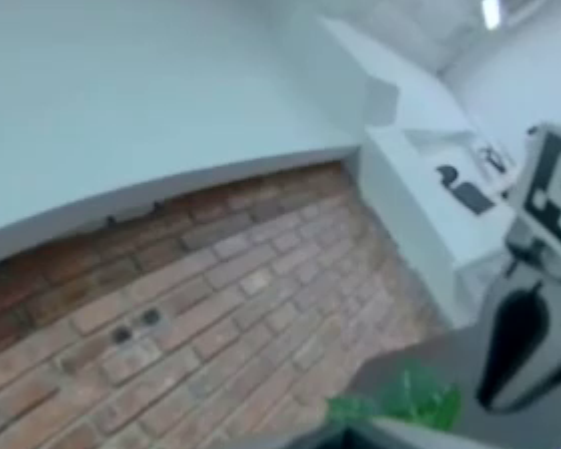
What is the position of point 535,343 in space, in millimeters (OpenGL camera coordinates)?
(156, -70, -134)

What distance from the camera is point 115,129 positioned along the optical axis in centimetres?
55.8

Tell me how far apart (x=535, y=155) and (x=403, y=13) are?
3590 mm

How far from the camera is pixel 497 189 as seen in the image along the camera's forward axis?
6.798 feet

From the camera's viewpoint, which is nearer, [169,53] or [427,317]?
[169,53]

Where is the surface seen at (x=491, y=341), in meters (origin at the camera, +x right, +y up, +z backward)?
(0.153, -0.083, -0.174)

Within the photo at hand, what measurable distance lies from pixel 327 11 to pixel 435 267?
1183 millimetres

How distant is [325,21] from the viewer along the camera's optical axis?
1106 millimetres

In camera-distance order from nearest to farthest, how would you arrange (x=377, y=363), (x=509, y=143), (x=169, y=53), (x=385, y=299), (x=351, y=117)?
(x=377, y=363), (x=169, y=53), (x=385, y=299), (x=351, y=117), (x=509, y=143)

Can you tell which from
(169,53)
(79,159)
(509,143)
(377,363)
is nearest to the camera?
(79,159)

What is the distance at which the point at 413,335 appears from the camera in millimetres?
958

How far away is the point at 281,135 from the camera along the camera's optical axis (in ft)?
2.813

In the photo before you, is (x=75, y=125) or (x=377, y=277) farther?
(x=377, y=277)

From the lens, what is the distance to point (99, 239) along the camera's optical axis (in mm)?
575

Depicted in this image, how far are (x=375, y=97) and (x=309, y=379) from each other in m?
1.019

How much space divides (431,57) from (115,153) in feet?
16.128

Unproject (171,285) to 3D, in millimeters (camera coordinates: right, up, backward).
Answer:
(-226, -120, -609)

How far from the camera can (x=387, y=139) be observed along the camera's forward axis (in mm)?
1187

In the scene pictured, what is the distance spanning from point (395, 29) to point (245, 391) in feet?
12.209

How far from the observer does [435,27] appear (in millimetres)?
3235

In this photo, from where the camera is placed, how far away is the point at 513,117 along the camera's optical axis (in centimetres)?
407.6

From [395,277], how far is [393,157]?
474 millimetres

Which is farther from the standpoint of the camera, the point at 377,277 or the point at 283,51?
the point at 283,51
